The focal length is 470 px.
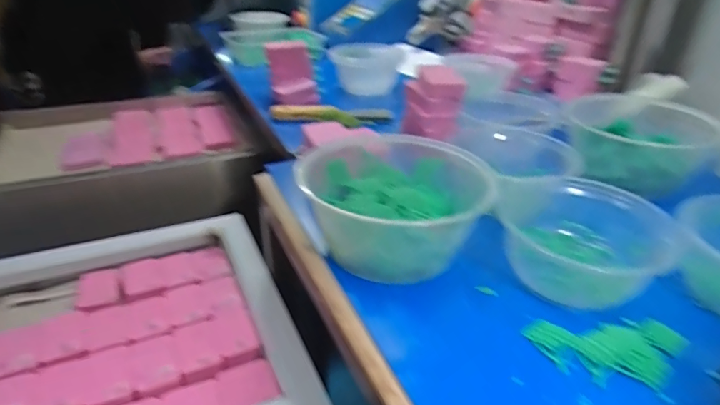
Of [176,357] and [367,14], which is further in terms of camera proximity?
[367,14]

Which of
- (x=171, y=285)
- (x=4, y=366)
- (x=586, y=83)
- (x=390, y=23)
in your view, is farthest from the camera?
(x=390, y=23)

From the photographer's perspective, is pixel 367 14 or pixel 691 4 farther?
pixel 367 14

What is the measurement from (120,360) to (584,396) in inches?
18.39

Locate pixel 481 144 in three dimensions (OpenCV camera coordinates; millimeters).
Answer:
(137, -66, 527)

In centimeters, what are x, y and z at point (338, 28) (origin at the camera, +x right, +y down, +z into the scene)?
(-4.7, -39.1, 104.7)

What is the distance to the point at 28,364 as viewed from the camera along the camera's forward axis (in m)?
0.51

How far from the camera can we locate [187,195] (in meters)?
0.84

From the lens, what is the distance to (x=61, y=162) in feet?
2.83

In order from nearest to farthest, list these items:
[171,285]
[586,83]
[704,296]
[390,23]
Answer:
[704,296], [171,285], [586,83], [390,23]

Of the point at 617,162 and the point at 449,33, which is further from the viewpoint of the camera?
the point at 449,33

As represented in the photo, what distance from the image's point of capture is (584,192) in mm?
398

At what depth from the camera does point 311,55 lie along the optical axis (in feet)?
2.67

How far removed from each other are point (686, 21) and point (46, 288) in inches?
39.86

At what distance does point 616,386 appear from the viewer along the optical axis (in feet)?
0.99

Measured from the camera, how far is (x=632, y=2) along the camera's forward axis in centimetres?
74.6

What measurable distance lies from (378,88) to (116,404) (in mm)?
639

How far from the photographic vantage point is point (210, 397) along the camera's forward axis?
0.50 meters

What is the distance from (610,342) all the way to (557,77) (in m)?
0.62

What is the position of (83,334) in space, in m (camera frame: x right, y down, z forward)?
(-0.327, 0.156, 0.551)

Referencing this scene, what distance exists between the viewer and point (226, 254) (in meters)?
0.69

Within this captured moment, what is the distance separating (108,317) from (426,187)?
428mm

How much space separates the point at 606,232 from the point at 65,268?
67.0 centimetres
